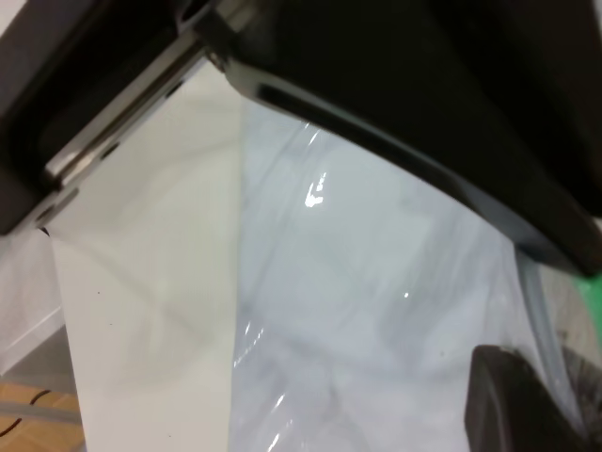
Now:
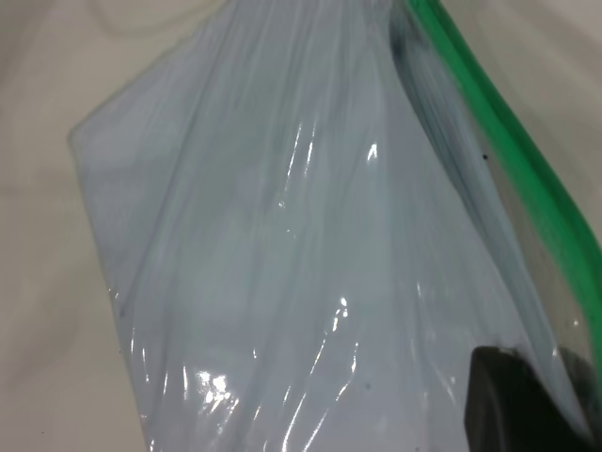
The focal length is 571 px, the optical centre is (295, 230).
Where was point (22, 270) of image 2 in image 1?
[154, 262]
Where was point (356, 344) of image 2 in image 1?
hidden
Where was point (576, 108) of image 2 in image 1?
out of view
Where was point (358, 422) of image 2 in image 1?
out of view
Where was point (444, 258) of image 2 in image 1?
out of view
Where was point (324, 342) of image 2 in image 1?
hidden
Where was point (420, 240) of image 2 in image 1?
out of view
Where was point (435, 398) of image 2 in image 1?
out of view
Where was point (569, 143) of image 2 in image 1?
out of view
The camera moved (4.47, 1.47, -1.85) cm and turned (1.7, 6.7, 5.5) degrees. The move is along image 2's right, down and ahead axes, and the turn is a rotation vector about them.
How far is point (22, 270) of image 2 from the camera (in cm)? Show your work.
In image 1: (154, 262)
Lens distortion: small
Without the rotation = (154, 262) rotated by (-1.7, -6.7, -5.5) degrees = (85, 298)
Shift in x = 85 − 22 = 63 px
Pixels from centre = 85 − 295 = -210 px
Depth = (focal length × move right − pixels from centre × move ahead) ÷ shift = (571 × 4.47 − (-210) × (-1.85)) ÷ 63 = (2552.37 − 388.5) ÷ 63 = 2163.87 ÷ 63 = 34.3 cm
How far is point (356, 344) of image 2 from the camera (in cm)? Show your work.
In image 1: hidden, so can't triangulate
Estimated depth ≈ 23.6 cm
